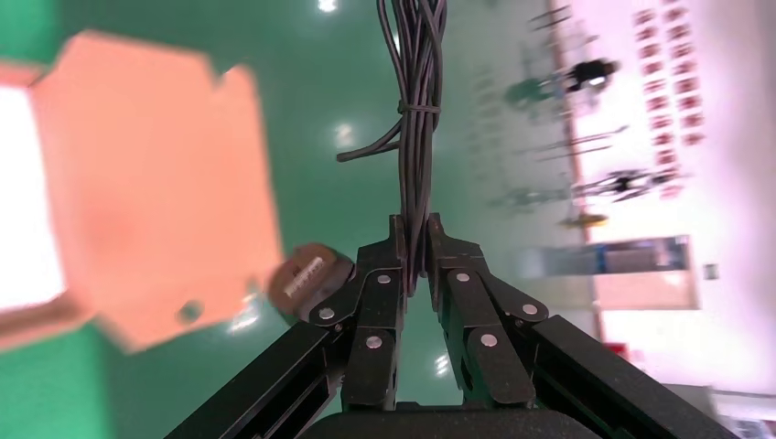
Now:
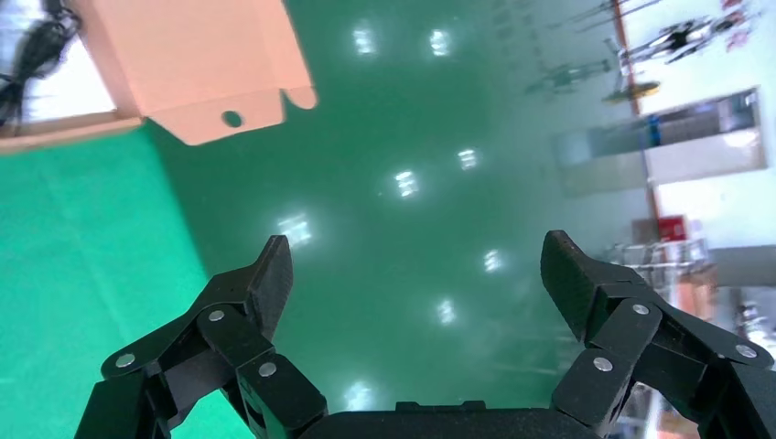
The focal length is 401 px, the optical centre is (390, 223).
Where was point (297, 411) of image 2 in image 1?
on the gripper
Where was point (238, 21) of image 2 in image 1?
[216, 203]
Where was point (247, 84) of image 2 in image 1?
[213, 267]
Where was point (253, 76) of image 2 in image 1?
[222, 258]
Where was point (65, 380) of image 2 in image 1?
out of view
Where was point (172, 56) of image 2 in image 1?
[136, 245]
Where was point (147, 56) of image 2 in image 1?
[108, 248]
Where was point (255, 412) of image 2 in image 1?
on the gripper
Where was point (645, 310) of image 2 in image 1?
on the gripper
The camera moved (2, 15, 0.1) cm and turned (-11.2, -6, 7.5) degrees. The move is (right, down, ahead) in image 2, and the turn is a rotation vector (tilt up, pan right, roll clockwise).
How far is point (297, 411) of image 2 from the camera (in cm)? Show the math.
In image 1: it moves with the camera, so can't triangulate
Depth by eye ≈ 7.2 cm
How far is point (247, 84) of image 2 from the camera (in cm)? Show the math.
In image 1: (213, 267)
Lens distortion: small
Without the rotation = (213, 267) rotated by (11.2, 6, -7.5) degrees = (264, 207)
Shift in y = 207 - 84 = 123 px
Pixels from centre = 207 - 223 = -16 px
Depth = (focal length * move down - pixels from centre * move ahead) / shift = (401 * 15 - (-16) * 0.1) / 123 = (6015 - (-1.6)) / 123 = 6016.6 / 123 = 48.9 cm
